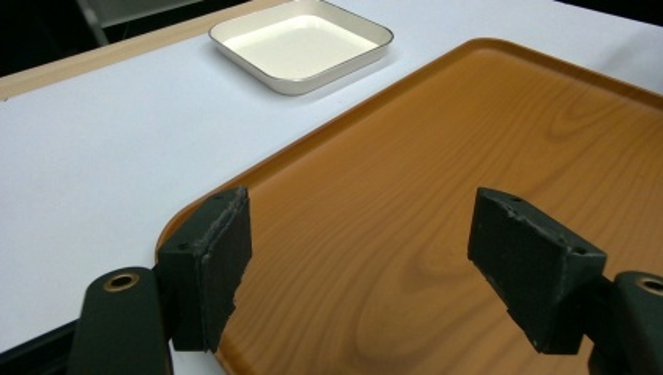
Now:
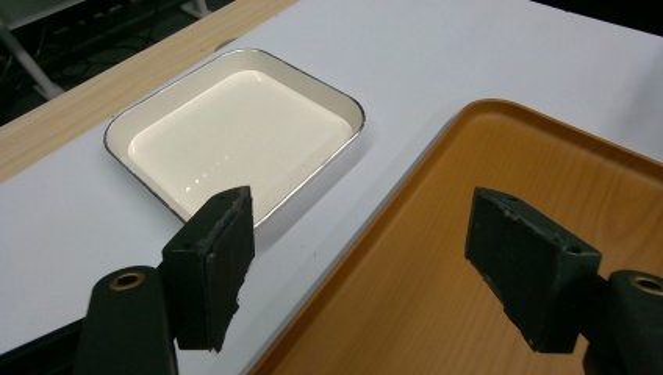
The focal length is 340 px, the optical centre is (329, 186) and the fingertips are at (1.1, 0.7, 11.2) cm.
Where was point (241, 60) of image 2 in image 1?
[306, 6]
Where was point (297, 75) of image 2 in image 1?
[346, 15]
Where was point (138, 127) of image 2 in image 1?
[231, 34]
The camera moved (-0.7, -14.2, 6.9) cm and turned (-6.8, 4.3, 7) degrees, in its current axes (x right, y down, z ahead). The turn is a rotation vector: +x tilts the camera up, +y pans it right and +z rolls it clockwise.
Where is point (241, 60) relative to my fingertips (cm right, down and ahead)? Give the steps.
Match in image 1: (306, 6)
Lens distortion: small
Without the rotation = (306, 6) rotated by (6.8, -4.3, -7) degrees = (251, -45)
Parallax in y = -45 − 60 = -105 px
Pixels from centre = -45 − 186 = -231 px
Depth = (focal length × move down − pixels from centre × move ahead) ÷ parallax = (340 × (-14.2) − (-231) × 6.9) ÷ (-105) = (-4828 − (-1593.9)) ÷ (-105) = -3234.1 ÷ (-105) = 30.8 cm
Right of the camera ≈ -8.1 cm
Down from the camera ≈ -11.6 cm
Offset = (right, down, depth) − fingertips = (-8.1, -11.6, 30.8) − (1.1, 0.7, 11.2) = (-9.2, -12.3, 19.6) cm
Would closing now pinch that exact spot? no
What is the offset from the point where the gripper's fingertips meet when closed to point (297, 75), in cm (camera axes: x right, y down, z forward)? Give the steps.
Match in image 1: (346, 15)
Lens distortion: small
Without the rotation = (346, 15) rotated by (6.8, -4.3, -7) degrees = (296, -39)
Parallax in y = -39 − 75 = -114 px
Pixels from centre = -39 − 186 = -225 px
Depth = (focal length × move down − pixels from centre × move ahead) ÷ parallax = (340 × (-14.2) − (-225) × 6.9) ÷ (-114) = (-4828 − (-1552.5)) ÷ (-114) = -3275.5 ÷ (-114) = 28.7 cm
Right of the camera = (x − centre x) × depth ÷ focal length = (297 − 329) × 28.7 ÷ 340 = -2.7 cm
Down from the camera = (y − centre y) × depth ÷ focal length = (75 − 186) × 28.7 ÷ 340 = -9.4 cm
Offset = (right, down, depth) − fingertips = (-2.7, -9.4, 28.7) − (1.1, 0.7, 11.2) = (-3.8, -10.1, 17.5) cm
Would closing now pinch that exact spot? no
